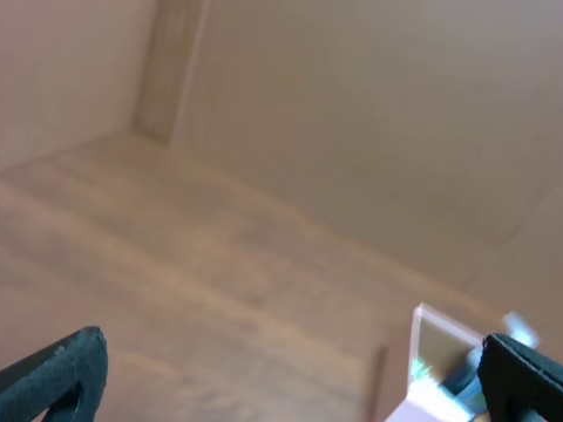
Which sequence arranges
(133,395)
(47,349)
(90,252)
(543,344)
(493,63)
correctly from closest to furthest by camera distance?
(47,349), (133,395), (90,252), (493,63), (543,344)

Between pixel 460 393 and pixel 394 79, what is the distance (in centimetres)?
57.5

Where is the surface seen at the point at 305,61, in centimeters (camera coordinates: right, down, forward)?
(5.0, -30.7, 78.1)

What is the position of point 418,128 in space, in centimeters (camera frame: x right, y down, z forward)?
(28.4, -17.2, 77.9)

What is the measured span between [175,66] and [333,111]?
369 mm

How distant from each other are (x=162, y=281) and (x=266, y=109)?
0.45 meters

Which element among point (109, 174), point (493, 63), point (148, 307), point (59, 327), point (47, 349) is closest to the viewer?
point (47, 349)

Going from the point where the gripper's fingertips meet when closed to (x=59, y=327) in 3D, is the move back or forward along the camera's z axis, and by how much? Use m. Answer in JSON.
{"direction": "forward", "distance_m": 0.383}

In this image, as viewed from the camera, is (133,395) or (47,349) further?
(133,395)

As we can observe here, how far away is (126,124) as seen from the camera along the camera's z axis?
943 millimetres

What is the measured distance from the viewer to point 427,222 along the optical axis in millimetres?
863

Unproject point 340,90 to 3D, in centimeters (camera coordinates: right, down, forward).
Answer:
(12.4, -25.0, 78.8)

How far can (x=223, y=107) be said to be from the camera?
0.87 metres

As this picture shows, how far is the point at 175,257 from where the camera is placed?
0.66 m

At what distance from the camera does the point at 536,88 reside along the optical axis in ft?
2.26

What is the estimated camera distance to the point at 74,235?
0.61 m

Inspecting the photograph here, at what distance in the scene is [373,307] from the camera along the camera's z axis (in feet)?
2.43

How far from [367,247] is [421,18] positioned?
508 mm

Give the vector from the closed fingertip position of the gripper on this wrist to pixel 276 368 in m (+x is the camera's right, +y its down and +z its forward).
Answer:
(-0.010, 0.191, 0.448)

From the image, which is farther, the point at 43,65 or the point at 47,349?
the point at 43,65

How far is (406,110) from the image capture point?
2.529 ft

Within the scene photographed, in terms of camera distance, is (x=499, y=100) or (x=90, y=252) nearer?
(x=90, y=252)

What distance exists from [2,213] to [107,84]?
0.35 metres

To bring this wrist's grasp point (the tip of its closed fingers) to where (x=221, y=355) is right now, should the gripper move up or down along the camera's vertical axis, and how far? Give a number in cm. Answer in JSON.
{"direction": "down", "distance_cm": 16.7}

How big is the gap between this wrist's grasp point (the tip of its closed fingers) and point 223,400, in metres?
0.44

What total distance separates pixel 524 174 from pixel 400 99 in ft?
0.99

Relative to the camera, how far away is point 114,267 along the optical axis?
59.0 centimetres
